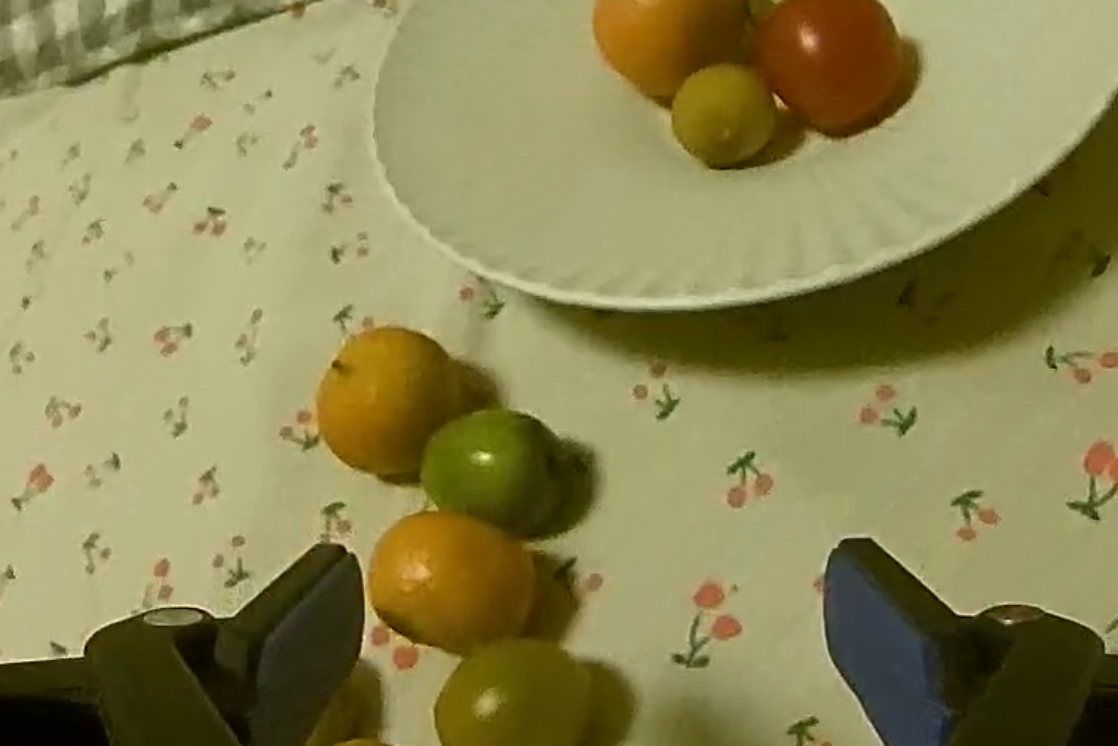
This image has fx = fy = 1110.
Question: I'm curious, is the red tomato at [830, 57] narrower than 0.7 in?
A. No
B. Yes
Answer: A. No

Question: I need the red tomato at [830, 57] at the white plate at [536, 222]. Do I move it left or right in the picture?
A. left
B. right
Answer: A. left

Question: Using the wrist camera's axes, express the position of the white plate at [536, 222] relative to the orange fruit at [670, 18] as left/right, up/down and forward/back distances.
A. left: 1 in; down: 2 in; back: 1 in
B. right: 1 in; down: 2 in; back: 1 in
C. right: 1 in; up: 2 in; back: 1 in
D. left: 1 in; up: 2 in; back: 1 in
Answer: A. left: 1 in; down: 2 in; back: 1 in

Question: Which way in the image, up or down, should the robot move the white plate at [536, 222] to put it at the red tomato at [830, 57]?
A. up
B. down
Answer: A. up

